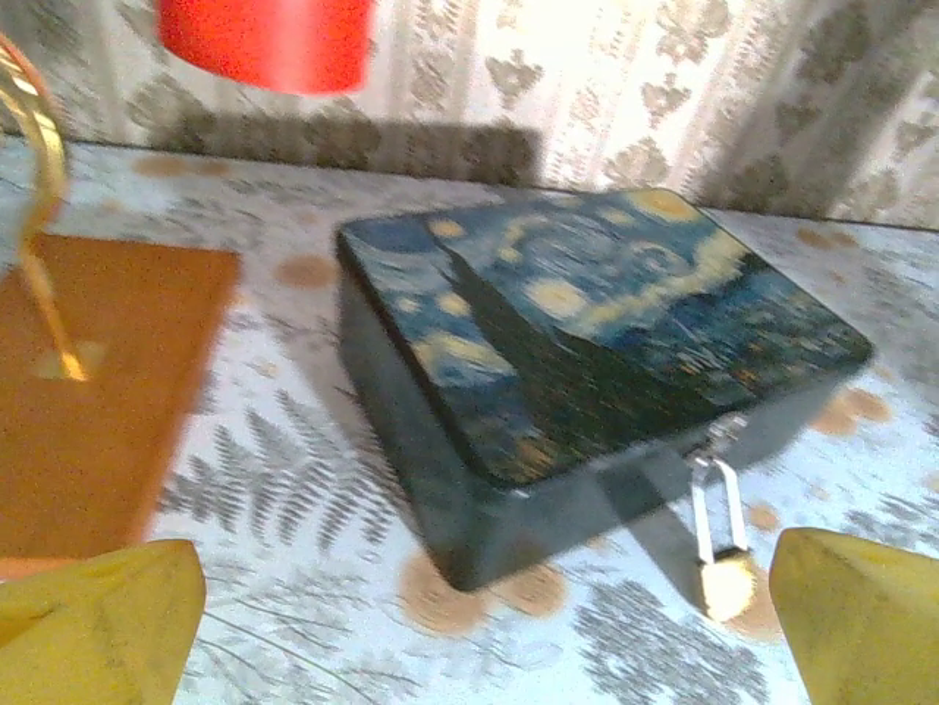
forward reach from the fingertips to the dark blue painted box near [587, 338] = 0.172 m
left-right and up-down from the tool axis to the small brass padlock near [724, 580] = Right by 0.112 m / down by 0.135 m
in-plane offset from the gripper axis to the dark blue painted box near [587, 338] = Right by 0.050 m / down by 0.037 m
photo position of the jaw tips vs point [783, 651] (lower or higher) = Higher
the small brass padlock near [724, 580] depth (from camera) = 0.260 m
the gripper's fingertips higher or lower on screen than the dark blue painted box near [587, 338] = Lower
